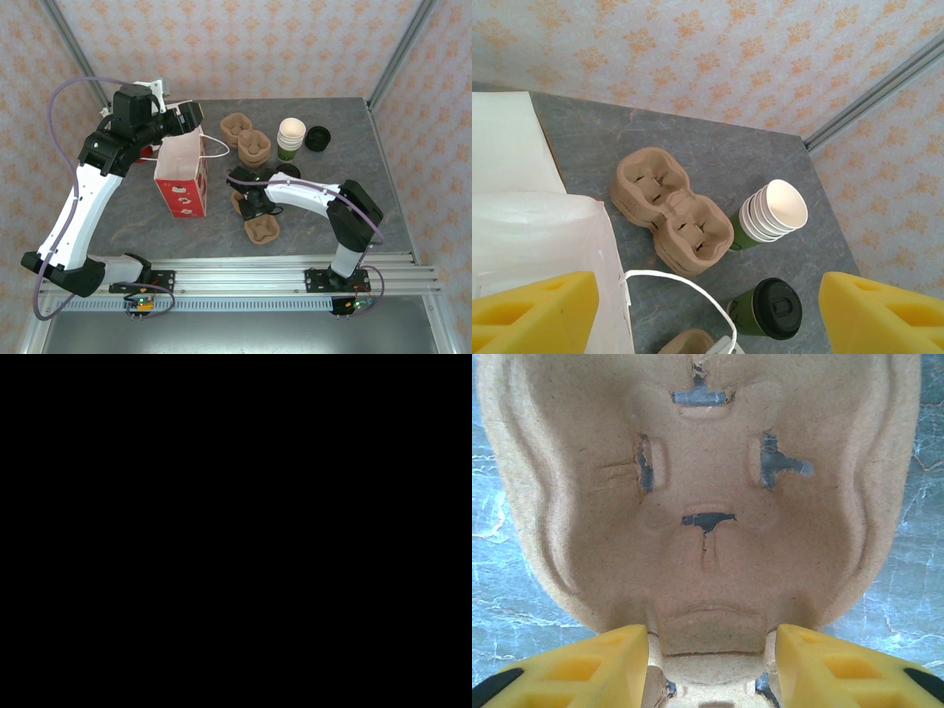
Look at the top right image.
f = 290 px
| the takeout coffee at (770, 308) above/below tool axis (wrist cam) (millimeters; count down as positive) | 280 |
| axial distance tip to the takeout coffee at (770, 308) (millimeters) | 225 |
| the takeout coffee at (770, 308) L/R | right |
